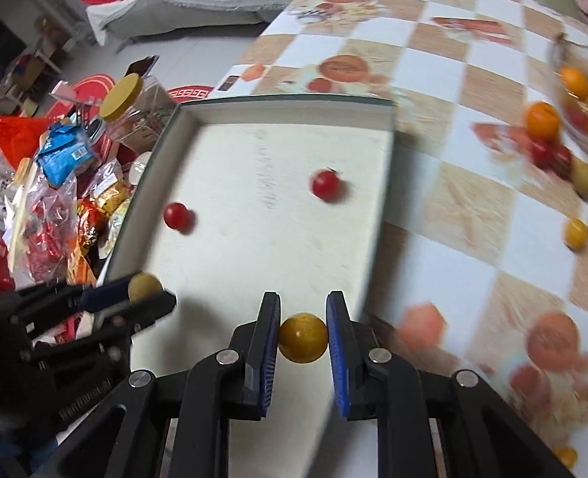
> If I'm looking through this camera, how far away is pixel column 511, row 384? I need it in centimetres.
~13.3 centimetres.
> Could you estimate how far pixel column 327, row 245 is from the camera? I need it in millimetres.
~199 millimetres.
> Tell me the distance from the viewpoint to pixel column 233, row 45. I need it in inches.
~48.7 inches.
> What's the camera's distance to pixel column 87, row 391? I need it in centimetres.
~8.9 centimetres.
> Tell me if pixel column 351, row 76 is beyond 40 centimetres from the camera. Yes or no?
No.
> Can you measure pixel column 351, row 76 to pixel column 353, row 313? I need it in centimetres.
~21.5 centimetres.
